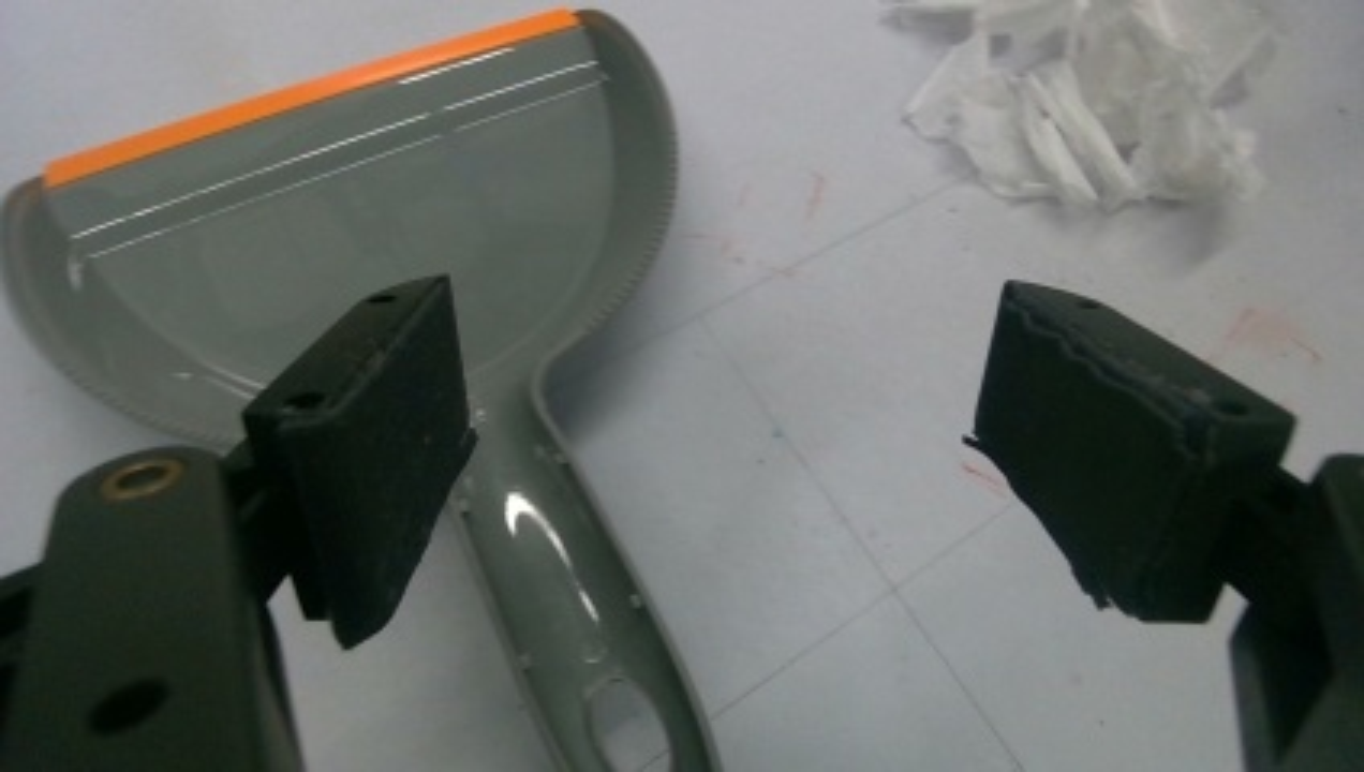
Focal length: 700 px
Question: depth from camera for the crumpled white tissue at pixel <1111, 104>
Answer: 22.3 cm.

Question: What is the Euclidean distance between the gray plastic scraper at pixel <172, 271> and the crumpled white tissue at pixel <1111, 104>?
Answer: 29.0 cm.

